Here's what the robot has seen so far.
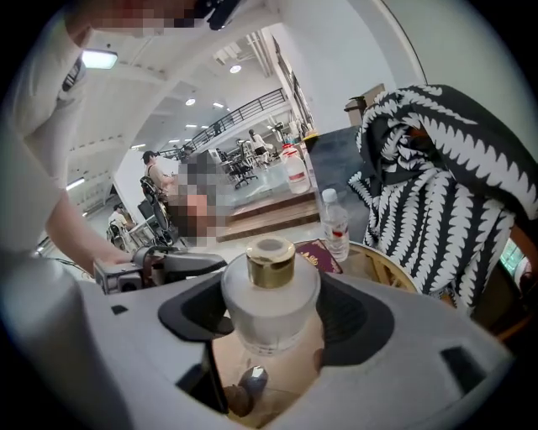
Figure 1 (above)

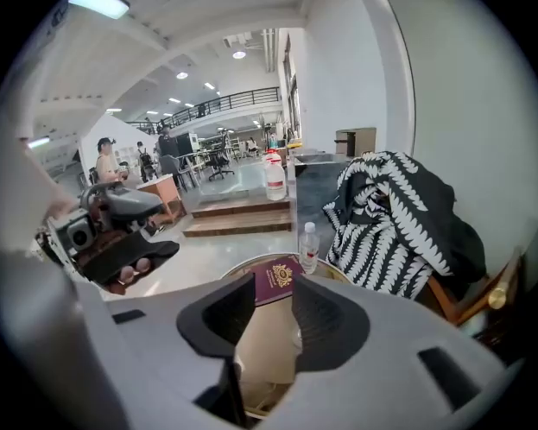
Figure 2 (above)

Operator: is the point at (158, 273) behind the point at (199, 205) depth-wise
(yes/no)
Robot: no
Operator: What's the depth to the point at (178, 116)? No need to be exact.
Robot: 179 in.
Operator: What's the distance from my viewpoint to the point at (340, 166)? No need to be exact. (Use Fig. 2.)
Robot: Somewhere near 25 in.
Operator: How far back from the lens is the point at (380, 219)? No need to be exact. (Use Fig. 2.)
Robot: I'd estimate 14 in.
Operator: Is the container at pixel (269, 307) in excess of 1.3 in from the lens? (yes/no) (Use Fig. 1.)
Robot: yes
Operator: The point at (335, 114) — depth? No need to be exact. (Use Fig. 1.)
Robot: Looks like 47 in.
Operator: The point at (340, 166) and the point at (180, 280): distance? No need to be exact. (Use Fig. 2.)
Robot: Approximately 66 in.
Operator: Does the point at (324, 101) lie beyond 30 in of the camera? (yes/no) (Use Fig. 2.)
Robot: yes
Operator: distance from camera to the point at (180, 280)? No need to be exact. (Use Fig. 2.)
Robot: Roughly 44 in from the viewpoint.
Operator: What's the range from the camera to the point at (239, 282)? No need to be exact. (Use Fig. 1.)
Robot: The camera is 3 in from the point at (239, 282).
